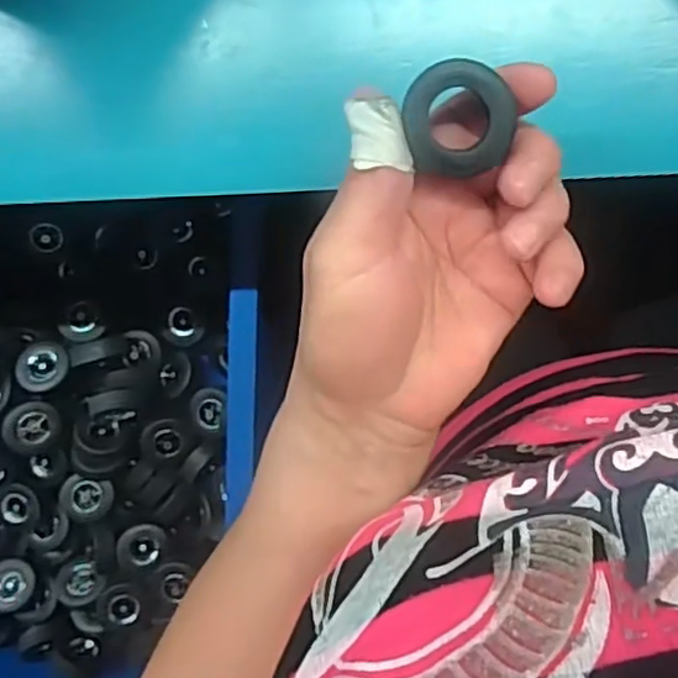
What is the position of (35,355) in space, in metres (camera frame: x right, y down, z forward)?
(-0.208, 0.009, 0.556)

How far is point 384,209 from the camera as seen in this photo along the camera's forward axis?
0.24 metres

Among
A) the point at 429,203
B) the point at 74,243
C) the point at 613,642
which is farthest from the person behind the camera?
the point at 74,243

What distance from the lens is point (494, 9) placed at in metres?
0.29

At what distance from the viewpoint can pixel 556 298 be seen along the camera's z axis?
0.24 metres

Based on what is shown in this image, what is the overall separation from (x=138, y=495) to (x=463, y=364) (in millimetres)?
384

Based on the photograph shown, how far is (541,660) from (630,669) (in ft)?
0.07

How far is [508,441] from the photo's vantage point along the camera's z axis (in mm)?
309

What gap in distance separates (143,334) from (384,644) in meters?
0.39

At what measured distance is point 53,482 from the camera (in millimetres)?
576

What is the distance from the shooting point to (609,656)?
193mm

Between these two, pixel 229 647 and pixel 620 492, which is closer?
pixel 620 492

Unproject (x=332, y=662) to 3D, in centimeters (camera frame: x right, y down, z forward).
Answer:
(-0.1, 9.3, 23.3)

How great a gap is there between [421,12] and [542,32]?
5.0cm

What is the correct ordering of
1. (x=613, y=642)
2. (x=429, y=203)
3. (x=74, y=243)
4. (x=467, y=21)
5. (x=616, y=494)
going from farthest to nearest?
(x=74, y=243) > (x=467, y=21) > (x=429, y=203) > (x=616, y=494) > (x=613, y=642)

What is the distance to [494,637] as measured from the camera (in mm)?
208

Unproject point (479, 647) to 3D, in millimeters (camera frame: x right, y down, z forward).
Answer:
(38, 81, 207)

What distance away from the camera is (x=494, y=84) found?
235 mm

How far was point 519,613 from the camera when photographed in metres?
0.21

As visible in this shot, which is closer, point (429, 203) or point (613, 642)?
point (613, 642)

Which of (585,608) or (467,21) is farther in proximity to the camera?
(467,21)

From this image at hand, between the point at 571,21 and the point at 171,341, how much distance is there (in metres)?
0.37
